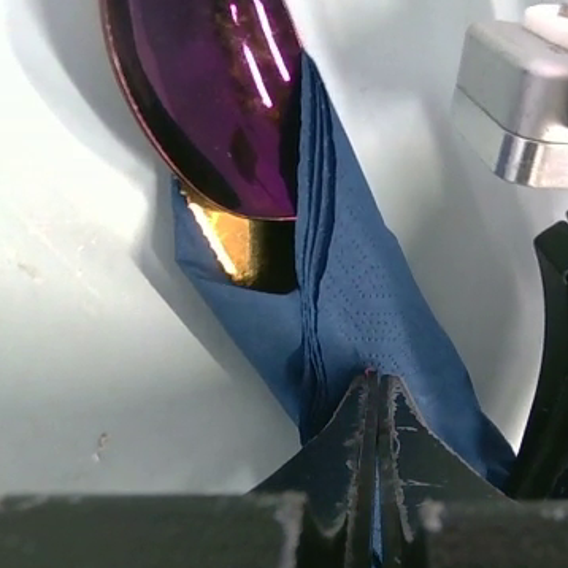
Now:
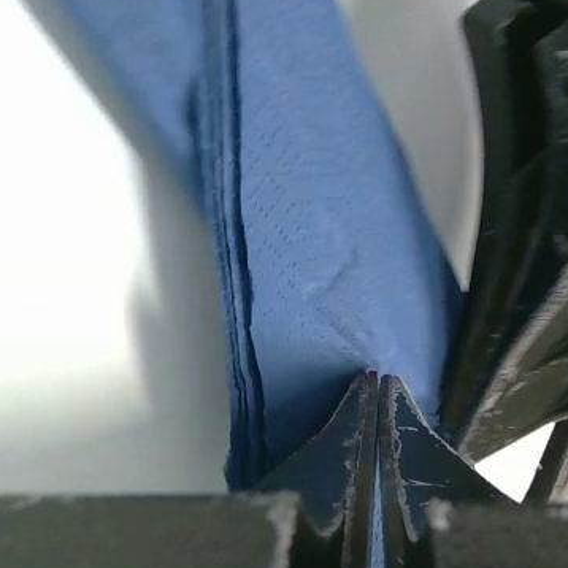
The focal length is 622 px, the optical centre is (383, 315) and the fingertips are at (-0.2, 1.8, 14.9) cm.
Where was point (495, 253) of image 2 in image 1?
[548, 428]
